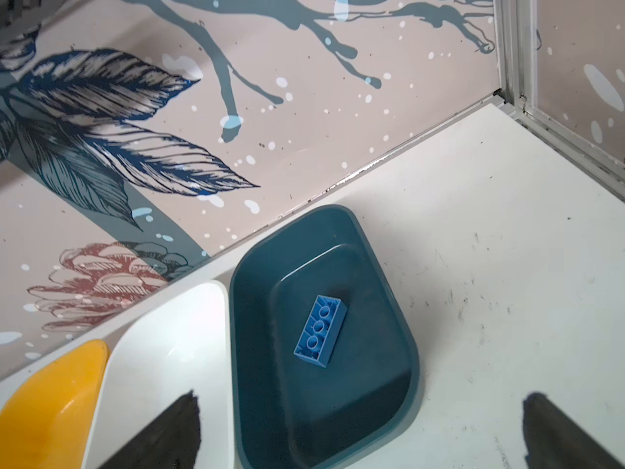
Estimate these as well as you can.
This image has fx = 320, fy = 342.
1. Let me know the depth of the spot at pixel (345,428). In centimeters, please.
From the viewpoint of this photo, the spot at pixel (345,428) is 29.9 cm away.
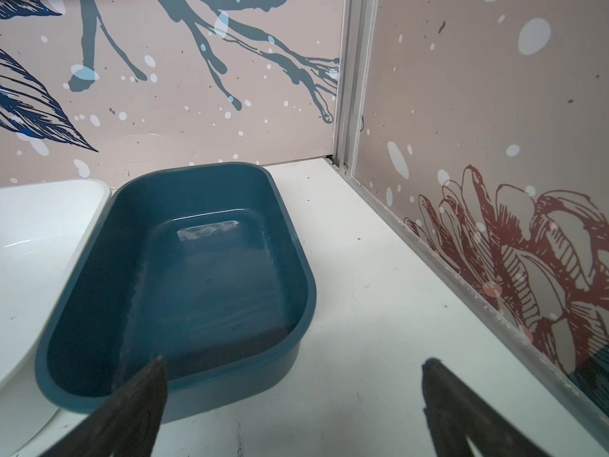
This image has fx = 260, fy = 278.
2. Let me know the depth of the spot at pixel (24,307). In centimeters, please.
From the viewpoint of this photo, the spot at pixel (24,307) is 22.1 cm away.
